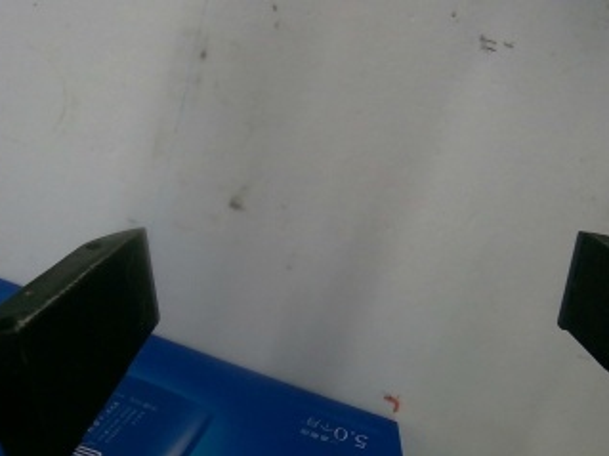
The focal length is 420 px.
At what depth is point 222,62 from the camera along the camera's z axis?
0.676 feet

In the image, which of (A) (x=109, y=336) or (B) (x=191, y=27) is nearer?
(A) (x=109, y=336)

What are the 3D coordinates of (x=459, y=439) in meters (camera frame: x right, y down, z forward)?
(0.084, 0.115, 0.220)

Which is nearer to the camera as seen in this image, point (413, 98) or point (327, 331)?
point (413, 98)

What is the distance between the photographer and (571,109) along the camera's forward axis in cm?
19.1

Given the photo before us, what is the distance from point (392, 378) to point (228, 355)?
9.0 centimetres

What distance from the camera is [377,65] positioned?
7.79 inches

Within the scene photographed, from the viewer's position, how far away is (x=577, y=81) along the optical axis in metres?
0.19

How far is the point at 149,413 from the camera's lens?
0.18 meters

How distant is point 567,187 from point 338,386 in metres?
0.15

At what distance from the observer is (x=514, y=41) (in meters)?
0.19

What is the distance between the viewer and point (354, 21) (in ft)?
0.64

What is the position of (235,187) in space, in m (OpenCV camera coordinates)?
(-0.035, -0.021, 0.214)

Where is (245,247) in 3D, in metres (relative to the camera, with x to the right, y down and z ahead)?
(-0.031, 0.010, 0.218)

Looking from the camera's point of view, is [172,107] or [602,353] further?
[172,107]

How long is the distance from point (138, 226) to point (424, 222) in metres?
0.15

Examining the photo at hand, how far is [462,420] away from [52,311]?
0.22m

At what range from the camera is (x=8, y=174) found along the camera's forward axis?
22.7 centimetres

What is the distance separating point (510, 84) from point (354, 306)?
13.2 centimetres

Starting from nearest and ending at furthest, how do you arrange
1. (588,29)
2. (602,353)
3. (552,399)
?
(602,353), (588,29), (552,399)

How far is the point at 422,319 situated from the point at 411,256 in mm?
34

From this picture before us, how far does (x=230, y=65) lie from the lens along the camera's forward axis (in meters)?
0.21

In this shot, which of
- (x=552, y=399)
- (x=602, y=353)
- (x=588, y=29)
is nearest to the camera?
(x=602, y=353)
